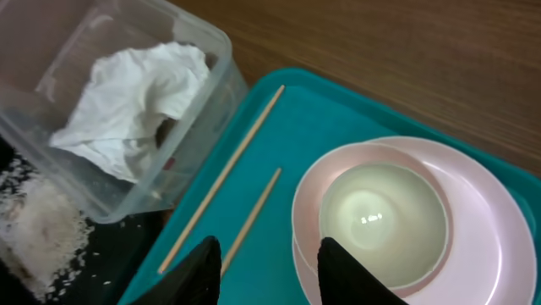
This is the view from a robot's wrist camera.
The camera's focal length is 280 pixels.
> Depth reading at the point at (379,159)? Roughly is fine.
10in
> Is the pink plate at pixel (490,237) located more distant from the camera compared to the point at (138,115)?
no
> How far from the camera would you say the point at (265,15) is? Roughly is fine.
14in
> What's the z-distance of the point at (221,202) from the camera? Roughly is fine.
12in
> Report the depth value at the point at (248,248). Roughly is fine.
11in
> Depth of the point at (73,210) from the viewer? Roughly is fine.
13in
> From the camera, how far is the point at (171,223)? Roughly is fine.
12in
